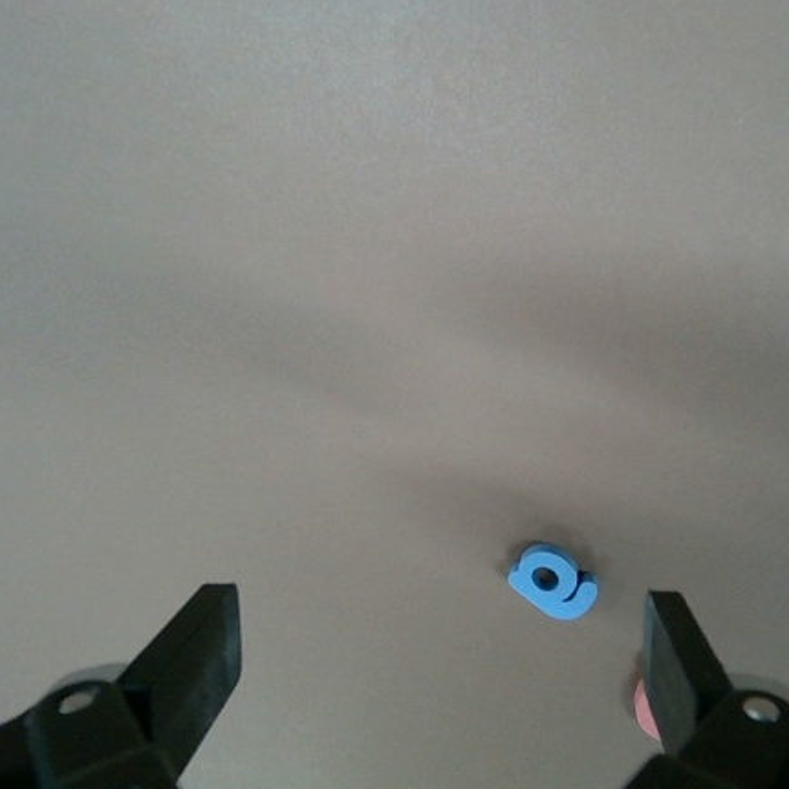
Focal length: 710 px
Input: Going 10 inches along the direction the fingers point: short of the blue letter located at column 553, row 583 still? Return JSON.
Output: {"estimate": false}
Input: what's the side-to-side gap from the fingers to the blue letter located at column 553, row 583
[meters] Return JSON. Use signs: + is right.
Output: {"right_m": 0.037}
